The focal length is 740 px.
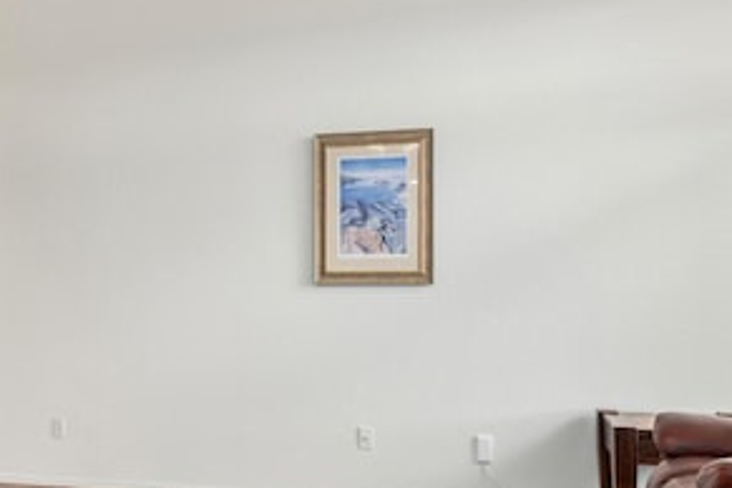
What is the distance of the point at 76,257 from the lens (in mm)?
4204

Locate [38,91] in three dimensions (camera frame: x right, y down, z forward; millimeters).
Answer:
(-1961, -907, 4283)

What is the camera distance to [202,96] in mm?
4154

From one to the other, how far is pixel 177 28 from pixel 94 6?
552mm

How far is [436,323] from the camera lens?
13.0 ft

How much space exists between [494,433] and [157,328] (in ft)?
6.30

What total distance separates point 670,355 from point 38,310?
135 inches

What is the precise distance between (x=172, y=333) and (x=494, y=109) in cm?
212

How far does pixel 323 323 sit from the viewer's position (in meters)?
4.02

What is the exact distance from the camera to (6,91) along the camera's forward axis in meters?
4.32

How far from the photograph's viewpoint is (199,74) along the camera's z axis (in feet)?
13.7

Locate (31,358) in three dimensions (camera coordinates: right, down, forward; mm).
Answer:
(-2004, 684, 4210)

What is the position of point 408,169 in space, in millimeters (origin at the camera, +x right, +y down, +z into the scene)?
(203, -384, 3992)

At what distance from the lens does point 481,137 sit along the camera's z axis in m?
3.97

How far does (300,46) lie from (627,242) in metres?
1.98

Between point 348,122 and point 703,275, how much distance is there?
1913 mm

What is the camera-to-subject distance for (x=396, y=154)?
13.1 feet

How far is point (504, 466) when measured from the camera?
3.86 meters
